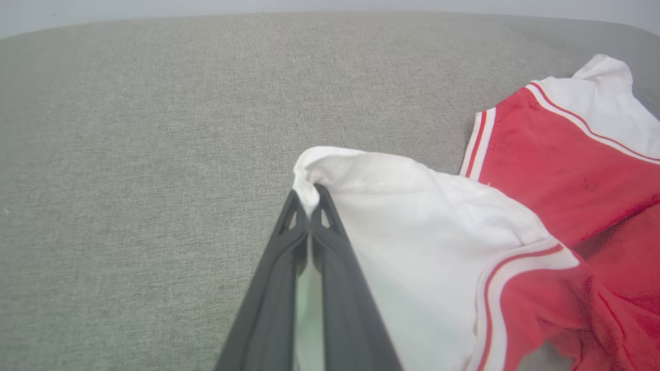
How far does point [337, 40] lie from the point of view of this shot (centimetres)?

Looks like 28.9 cm.

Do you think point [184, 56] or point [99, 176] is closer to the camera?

Pretty sure it's point [99, 176].

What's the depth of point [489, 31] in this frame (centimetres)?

Point [489, 31] sits about 33.5 cm away.

